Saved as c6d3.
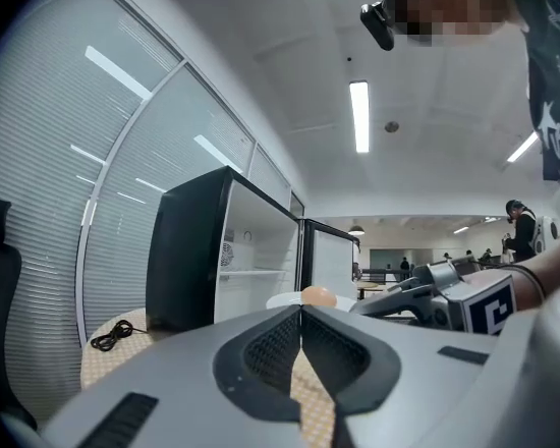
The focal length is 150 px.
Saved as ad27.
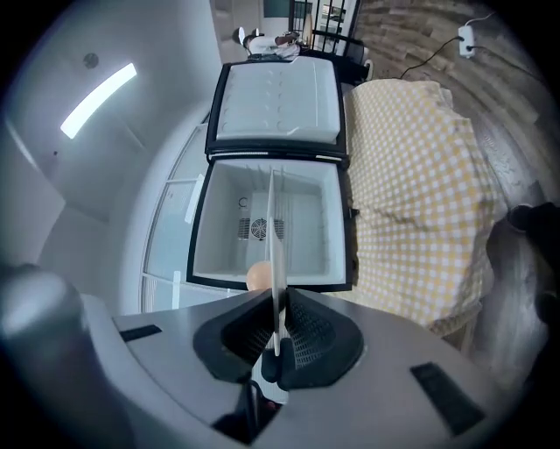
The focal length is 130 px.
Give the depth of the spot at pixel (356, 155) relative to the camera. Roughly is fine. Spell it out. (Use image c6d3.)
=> three hundred three centimetres
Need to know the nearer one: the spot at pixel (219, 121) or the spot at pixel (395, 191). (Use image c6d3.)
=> the spot at pixel (219, 121)
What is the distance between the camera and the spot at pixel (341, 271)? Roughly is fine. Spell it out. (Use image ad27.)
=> thirty-four centimetres
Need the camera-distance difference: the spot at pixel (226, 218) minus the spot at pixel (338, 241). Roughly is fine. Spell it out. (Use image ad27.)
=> fourteen centimetres
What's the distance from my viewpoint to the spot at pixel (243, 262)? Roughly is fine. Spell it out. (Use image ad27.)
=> fifty-three centimetres
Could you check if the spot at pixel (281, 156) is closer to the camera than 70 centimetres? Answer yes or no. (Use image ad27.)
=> yes
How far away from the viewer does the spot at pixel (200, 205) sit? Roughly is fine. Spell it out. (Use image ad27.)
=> thirty-seven centimetres
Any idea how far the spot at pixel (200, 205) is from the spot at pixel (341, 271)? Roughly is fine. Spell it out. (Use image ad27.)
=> forty-five centimetres
